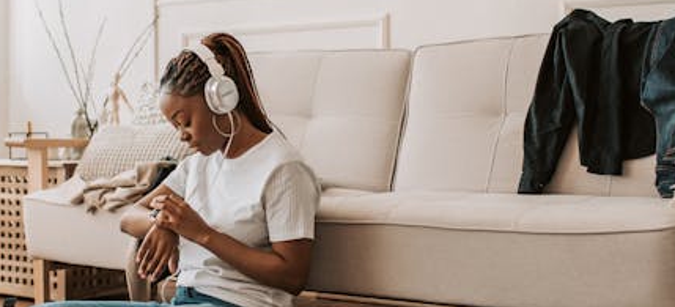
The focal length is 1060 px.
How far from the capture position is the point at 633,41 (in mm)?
2789

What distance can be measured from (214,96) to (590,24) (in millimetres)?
1200

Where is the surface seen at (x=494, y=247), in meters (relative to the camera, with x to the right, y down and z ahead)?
(0.33, 0.20, 2.27)

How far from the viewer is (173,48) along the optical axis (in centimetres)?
431

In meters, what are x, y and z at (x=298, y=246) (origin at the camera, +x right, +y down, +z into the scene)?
(-0.08, 0.19, 2.16)

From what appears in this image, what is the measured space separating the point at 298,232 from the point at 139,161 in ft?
3.93

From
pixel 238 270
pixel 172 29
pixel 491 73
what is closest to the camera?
pixel 238 270

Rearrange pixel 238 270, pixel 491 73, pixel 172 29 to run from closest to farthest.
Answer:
pixel 238 270 → pixel 491 73 → pixel 172 29

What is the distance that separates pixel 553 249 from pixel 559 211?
0.11 m

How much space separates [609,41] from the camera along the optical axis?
2801mm

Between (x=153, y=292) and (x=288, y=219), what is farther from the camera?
(x=153, y=292)

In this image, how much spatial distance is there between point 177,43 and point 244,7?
0.38 m

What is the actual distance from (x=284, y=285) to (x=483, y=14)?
1.66 metres

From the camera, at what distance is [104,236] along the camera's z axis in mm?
3007

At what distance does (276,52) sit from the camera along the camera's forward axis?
3404mm

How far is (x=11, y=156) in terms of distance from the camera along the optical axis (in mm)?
4436

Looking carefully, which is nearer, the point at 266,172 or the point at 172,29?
the point at 266,172

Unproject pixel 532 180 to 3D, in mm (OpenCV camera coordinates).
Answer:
(507, 70, 2791)

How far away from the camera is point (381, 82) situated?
10.4 feet

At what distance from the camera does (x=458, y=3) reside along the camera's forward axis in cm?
358

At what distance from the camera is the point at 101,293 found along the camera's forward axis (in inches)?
143

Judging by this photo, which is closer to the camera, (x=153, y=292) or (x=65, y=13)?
(x=153, y=292)

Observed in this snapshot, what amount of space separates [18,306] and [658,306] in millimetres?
2310
